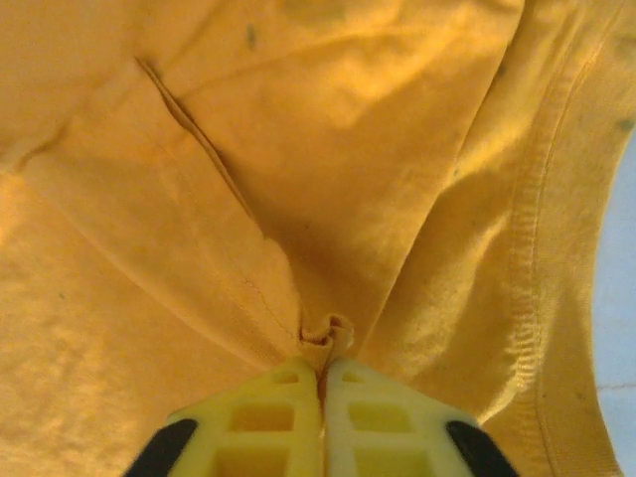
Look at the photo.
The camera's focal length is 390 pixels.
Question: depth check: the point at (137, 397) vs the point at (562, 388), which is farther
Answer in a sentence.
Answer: The point at (137, 397) is further away.

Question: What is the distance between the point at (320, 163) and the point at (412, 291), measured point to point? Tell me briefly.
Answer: About 5.9 cm apart.

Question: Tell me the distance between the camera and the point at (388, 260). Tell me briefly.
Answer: Maybe 14.5 cm.

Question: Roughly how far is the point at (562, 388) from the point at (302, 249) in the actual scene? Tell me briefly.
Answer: Looks like 10.6 cm.

